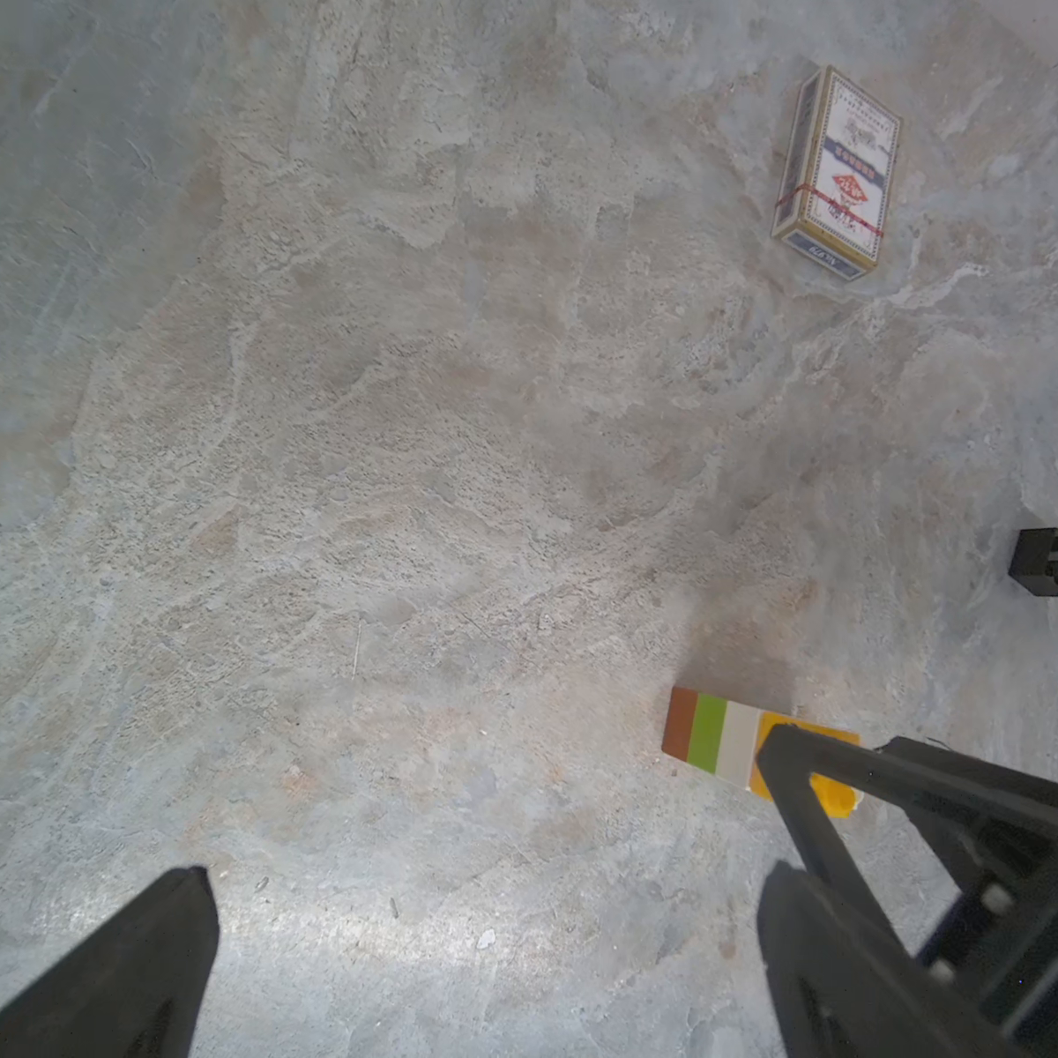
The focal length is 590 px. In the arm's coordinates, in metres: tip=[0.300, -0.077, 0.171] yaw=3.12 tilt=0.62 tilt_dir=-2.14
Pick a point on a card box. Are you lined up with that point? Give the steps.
Card box: at (838, 174)
Going straight down, the gripper lands at: (355, 708)
Gap right in the image ~ 0.241 m
Gap up in the image ~ 0.246 m
Image right, in the arm's axes = (cos(yaw), sin(yaw)) = (cos(3.12), sin(3.12)) = (-1.000, 0.022)
Image up, in the arm's axes = (-sin(yaw), cos(yaw)) = (-0.022, -1.000)
Move = gap right * image right + gap up * image up = 0.241 * (-1.000, 0.022) + 0.246 * (-0.022, -1.000) = (-0.246, -0.241) m
Target = tip + move = (0.300, -0.077) + (-0.246, -0.241) = (0.054, -0.318) m
Length of the move = sqrt((-0.246)**2 + (-0.241)**2) = 0.344 m
Lined up (within 0.02 m)? 0.344 >= 0.02, so no
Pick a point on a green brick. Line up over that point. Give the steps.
Green brick: at (708, 733)
Going straight down, the gripper lands at: (355, 708)
Gap right in the image ~ 0.151 m
Gap up in the image ~ -0.017 m
Image right, in the arm's axes = (cos(yaw), sin(yaw)) = (cos(3.12), sin(3.12)) = (-1.000, 0.022)
Image up, in the arm's axes = (-sin(yaw), cos(yaw)) = (-0.022, -1.000)
Move = gap right * image right + gap up * image up = 0.151 * (-1.000, 0.022) + (-0.017) * (-0.022, -1.000) = (-0.151, 0.020) m
Target = tip + move = (0.300, -0.077) + (-0.151, 0.020) = (0.149, -0.057) m
Length of the move = sqrt((-0.151)**2 + 0.020**2) = 0.152 m
Lined up already (within 0.02 m)? 0.152 >= 0.02, so no
